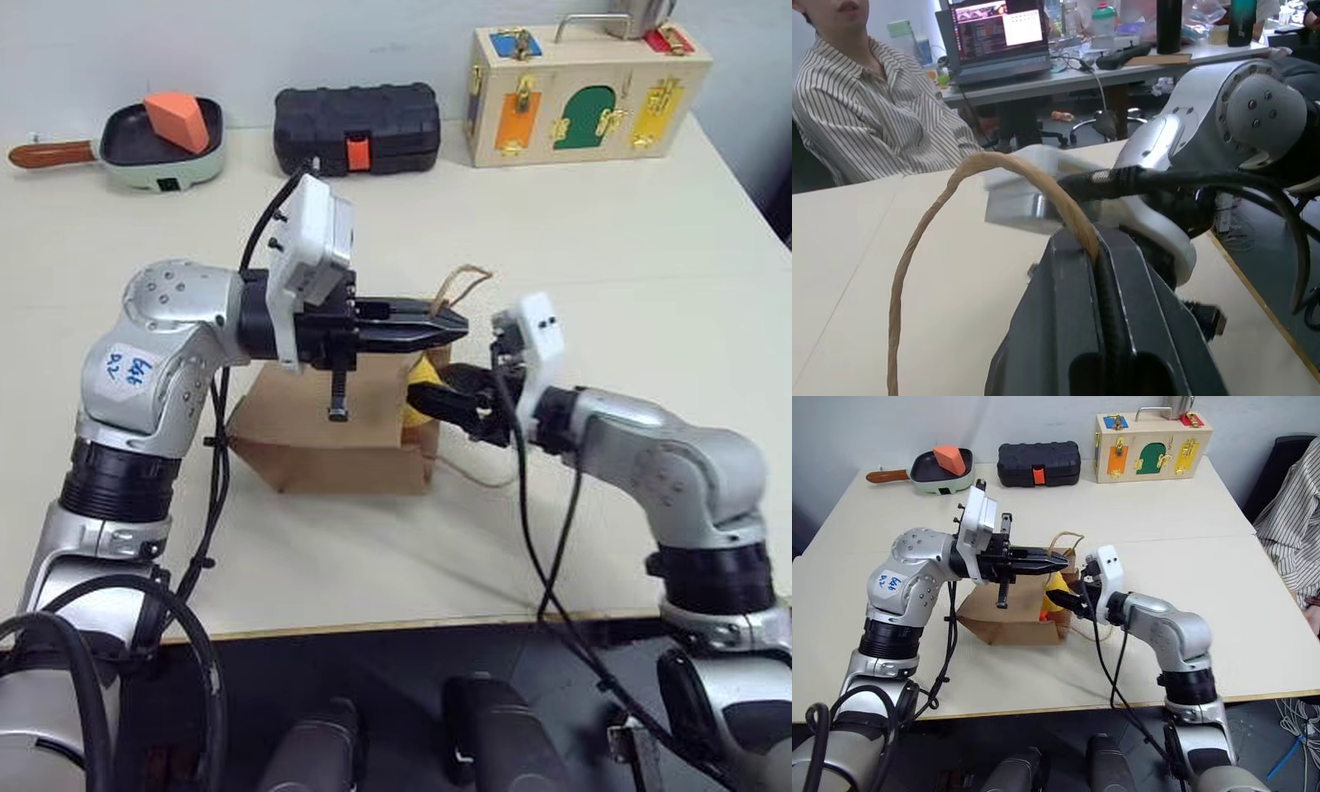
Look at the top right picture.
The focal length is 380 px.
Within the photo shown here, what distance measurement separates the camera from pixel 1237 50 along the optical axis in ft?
3.523

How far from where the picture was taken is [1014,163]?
0.088m

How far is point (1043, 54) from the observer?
1.299m

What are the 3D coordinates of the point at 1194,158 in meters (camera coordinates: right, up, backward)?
(0.079, 0.023, -0.218)

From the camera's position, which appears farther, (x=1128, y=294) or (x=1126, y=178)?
(x=1126, y=178)

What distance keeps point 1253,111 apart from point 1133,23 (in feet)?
4.304

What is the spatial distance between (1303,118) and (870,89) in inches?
35.91

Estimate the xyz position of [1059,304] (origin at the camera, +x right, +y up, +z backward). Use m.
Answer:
(0.001, -0.018, -0.064)

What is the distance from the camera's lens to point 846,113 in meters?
0.838

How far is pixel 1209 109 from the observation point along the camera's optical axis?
21.5 centimetres

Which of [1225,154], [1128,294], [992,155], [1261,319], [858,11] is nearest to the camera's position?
[1128,294]

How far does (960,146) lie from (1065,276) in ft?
3.461

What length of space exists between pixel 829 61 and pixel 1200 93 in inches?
35.71

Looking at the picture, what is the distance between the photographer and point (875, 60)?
0.958 meters

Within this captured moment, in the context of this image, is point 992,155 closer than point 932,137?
Yes

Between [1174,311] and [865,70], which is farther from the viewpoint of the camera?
[865,70]

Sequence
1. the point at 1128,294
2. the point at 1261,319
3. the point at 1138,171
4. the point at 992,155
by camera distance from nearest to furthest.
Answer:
the point at 1128,294 → the point at 992,155 → the point at 1138,171 → the point at 1261,319

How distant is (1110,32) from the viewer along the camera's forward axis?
135.2 centimetres

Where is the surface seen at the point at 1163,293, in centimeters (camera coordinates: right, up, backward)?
(2.0, -1.8, -7.0)

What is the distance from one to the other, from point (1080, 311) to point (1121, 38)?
4.455 ft

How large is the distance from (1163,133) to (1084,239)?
167mm

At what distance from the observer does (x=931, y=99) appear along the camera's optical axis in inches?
41.34

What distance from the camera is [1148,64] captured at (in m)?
1.106
